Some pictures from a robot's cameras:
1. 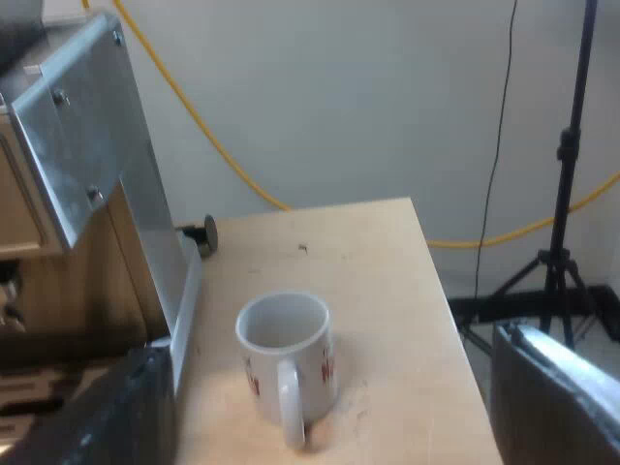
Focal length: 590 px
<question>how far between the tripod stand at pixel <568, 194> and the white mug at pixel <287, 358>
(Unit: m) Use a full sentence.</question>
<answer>Between the tripod stand at pixel <568, 194> and the white mug at pixel <287, 358>, the distance is 0.96 m.</answer>
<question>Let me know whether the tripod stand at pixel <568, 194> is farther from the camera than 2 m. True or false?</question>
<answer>false</answer>
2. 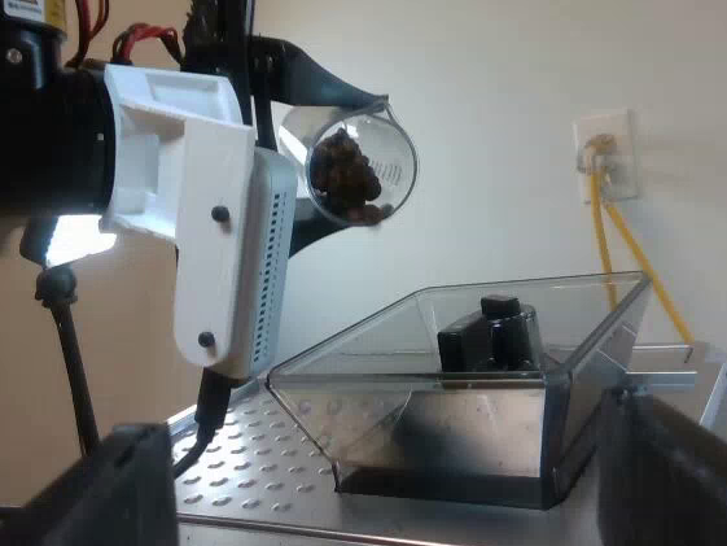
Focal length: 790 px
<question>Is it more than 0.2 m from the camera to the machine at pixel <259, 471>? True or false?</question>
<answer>true</answer>
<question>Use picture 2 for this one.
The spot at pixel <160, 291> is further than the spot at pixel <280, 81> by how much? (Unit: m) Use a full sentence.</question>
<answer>The depth gap between the spot at pixel <280, 81> and the farther spot at pixel <160, 291> is 1.22 m.</answer>
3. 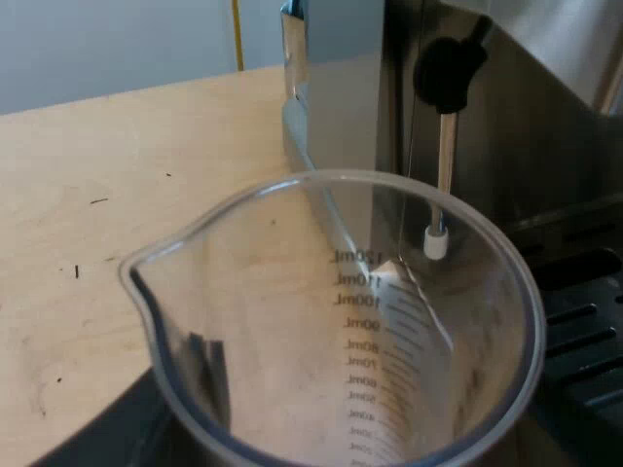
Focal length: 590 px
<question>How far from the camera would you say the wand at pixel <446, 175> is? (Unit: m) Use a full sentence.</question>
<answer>The wand at pixel <446, 175> is at a depth of 0.27 m.</answer>
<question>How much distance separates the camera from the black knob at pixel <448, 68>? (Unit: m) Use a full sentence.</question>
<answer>The distance from the camera to the black knob at pixel <448, 68> comes out to 0.23 m.</answer>
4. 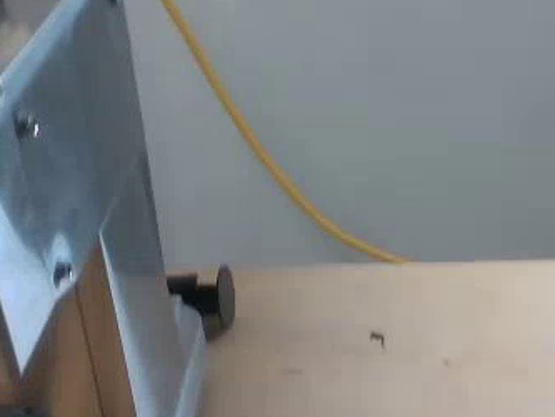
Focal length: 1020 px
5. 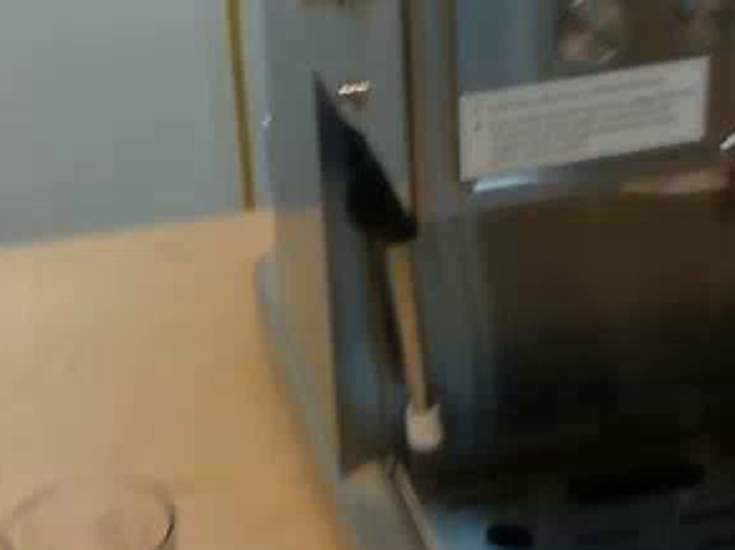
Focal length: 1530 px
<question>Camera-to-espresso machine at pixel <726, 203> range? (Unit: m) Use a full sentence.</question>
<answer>The depth at the espresso machine at pixel <726, 203> is 0.57 m.</answer>
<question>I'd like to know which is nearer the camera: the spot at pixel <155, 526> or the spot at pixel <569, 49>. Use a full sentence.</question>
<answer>Checking the spot at pixel <155, 526> against the spot at pixel <569, 49>, the one with less depth is the spot at pixel <569, 49>.</answer>
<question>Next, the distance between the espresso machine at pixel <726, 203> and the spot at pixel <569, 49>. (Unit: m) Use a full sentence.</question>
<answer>The distance separating the espresso machine at pixel <726, 203> and the spot at pixel <569, 49> is roughly 0.20 m.</answer>
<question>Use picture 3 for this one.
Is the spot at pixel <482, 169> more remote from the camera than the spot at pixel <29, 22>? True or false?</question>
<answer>false</answer>
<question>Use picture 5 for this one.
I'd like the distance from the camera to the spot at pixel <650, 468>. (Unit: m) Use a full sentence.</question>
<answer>The range from the camera to the spot at pixel <650, 468> is 0.58 m.</answer>
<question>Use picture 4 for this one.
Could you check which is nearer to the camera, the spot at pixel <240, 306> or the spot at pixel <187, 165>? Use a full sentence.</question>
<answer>Looking at the spot at pixel <240, 306> and the spot at pixel <187, 165>, what sits nearer the lens is the spot at pixel <240, 306>.</answer>
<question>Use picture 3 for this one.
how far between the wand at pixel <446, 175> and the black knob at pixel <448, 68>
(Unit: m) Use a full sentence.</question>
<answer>In the real scene, the wand at pixel <446, 175> and the black knob at pixel <448, 68> are separated by 0.05 m, point to point.</answer>
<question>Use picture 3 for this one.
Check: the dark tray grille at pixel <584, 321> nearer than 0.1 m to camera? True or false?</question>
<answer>false</answer>
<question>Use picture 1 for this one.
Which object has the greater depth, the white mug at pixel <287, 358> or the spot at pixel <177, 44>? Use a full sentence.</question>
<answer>Measured from the camera, the farther of the white mug at pixel <287, 358> and the spot at pixel <177, 44> is the spot at pixel <177, 44>.</answer>
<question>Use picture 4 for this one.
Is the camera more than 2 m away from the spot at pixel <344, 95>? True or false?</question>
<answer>false</answer>
